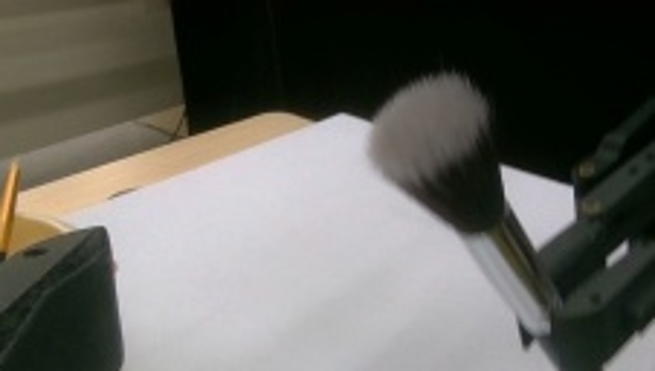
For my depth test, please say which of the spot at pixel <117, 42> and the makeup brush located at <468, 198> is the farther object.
Of the spot at pixel <117, 42> and the makeup brush located at <468, 198>, the one sitting further away is the spot at pixel <117, 42>.
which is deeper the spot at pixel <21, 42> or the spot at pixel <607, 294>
Between the spot at pixel <21, 42> and the spot at pixel <607, 294>, the more distant from the lens is the spot at pixel <21, 42>.
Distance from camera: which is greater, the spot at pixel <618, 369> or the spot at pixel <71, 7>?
Of the spot at pixel <618, 369> and the spot at pixel <71, 7>, the more remote from the camera is the spot at pixel <71, 7>.
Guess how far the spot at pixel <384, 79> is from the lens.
The spot at pixel <384, 79> lies at roughly 1.32 meters from the camera.
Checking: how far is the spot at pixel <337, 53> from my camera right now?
In this image, the depth of the spot at pixel <337, 53> is roughly 1.41 meters.
